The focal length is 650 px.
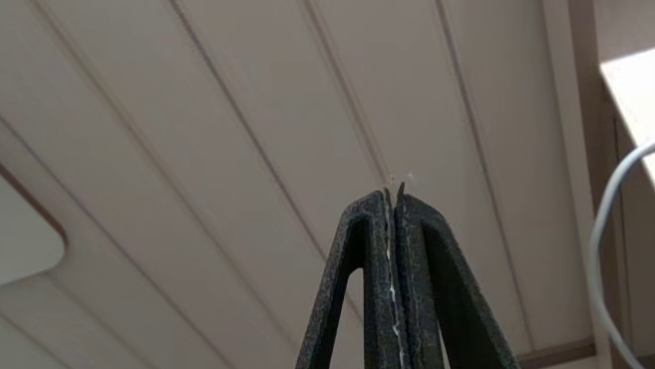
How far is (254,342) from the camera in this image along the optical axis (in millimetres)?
1008

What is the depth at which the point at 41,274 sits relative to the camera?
0.898 meters

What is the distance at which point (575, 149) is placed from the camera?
0.627m

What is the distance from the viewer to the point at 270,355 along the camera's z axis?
3.389 feet

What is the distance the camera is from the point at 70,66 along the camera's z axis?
69.1cm

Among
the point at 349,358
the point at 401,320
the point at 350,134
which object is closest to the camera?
the point at 401,320

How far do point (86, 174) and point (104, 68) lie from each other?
0.500ft

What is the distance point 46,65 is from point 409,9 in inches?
14.90

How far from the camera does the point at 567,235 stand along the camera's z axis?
0.881 meters

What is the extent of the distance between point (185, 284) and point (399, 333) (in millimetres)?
860

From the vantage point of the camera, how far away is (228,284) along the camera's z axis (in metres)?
0.920

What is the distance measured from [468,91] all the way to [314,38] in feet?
0.595

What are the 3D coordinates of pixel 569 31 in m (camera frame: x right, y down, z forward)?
(0.176, -0.110, 0.477)

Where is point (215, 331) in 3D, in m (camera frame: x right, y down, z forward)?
(-0.172, 0.229, 0.990)

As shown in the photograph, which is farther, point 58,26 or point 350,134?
point 350,134

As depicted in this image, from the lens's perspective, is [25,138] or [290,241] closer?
[25,138]

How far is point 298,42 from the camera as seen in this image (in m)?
0.680

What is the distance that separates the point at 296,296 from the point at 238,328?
0.116 meters

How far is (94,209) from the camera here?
823 millimetres

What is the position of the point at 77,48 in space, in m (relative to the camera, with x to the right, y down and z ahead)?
(-0.255, -0.137, 0.678)

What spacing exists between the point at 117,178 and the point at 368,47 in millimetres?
342

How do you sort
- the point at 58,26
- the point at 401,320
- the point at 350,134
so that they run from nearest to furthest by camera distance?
the point at 401,320
the point at 58,26
the point at 350,134
